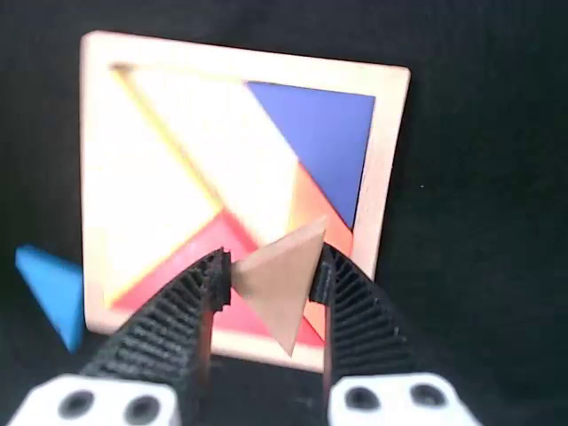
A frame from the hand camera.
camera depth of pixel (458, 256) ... 5.9 in
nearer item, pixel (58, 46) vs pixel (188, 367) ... pixel (188, 367)
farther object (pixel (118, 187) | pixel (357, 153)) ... pixel (118, 187)
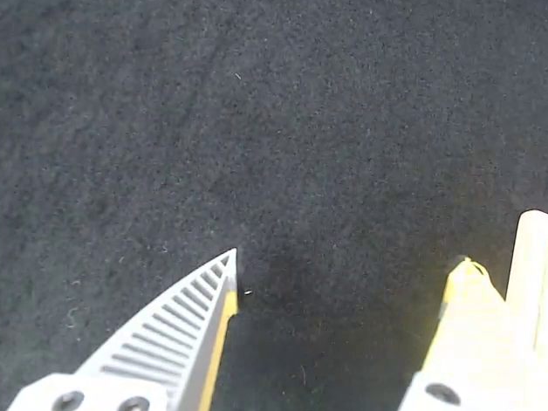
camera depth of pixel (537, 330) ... 6.8 in
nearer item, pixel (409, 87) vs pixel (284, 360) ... pixel (284, 360)
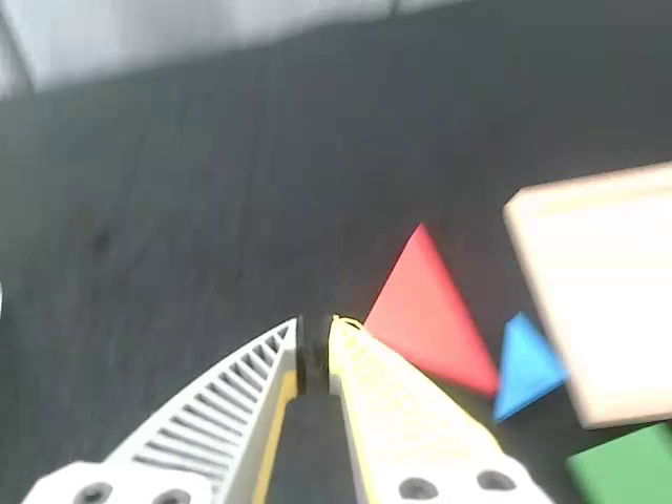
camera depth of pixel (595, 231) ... 9.8 in
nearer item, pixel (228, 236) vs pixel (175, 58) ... pixel (228, 236)
